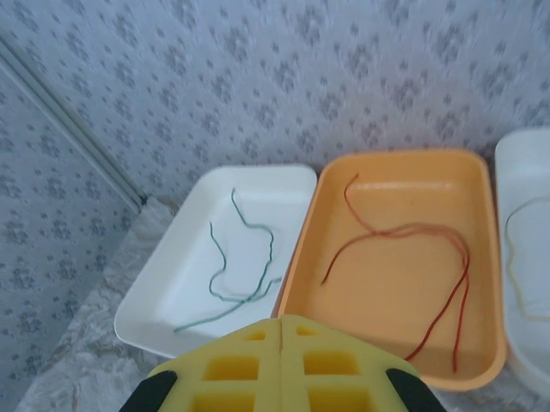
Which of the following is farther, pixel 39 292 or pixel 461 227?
pixel 39 292

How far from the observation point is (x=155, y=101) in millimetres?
630

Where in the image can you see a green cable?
[271, 251]

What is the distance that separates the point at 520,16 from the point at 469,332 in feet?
1.249

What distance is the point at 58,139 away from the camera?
0.696 meters

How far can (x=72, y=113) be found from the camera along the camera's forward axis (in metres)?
0.699

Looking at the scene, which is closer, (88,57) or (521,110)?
(521,110)

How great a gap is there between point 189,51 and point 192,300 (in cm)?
41.3

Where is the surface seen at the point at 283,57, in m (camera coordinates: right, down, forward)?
(0.010, -0.225, 0.503)

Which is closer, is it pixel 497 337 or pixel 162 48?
pixel 497 337

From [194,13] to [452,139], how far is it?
44.2 cm

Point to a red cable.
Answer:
[415, 229]

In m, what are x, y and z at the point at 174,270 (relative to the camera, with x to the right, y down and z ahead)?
(-0.186, 0.118, 0.612)

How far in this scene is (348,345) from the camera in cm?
7.3

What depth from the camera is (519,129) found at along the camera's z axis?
1.631 feet

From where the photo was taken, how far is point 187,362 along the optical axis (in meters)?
0.068

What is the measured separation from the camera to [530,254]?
441mm

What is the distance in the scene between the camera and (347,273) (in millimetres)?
511

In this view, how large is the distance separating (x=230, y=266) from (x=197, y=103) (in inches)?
11.87
